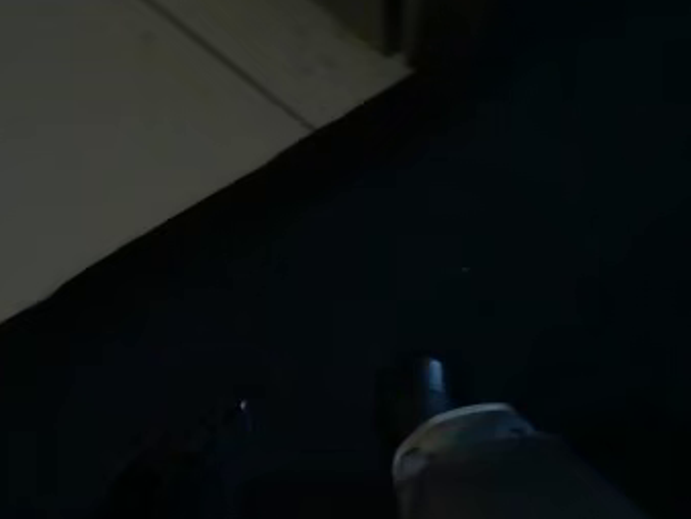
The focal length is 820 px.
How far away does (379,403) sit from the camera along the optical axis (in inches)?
25.78

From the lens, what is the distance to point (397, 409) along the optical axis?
0.622 meters

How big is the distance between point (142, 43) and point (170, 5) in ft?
0.126

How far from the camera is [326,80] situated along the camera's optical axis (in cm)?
66.5

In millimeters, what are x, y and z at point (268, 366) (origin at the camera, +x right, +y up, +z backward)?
(-60, -87, -662)

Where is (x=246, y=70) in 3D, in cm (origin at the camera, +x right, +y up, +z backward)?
(-7.6, 14.8, -67.2)

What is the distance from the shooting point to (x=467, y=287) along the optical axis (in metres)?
0.647

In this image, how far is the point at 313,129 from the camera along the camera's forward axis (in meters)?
0.667

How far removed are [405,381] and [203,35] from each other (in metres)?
0.317

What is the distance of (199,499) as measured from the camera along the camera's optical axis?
0.297 ft

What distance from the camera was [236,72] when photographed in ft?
2.208

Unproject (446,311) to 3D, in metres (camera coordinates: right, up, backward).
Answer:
(0.082, -0.042, -0.648)

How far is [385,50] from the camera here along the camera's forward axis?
0.656 m

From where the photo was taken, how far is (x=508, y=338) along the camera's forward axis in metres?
0.643

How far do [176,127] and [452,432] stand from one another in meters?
0.520
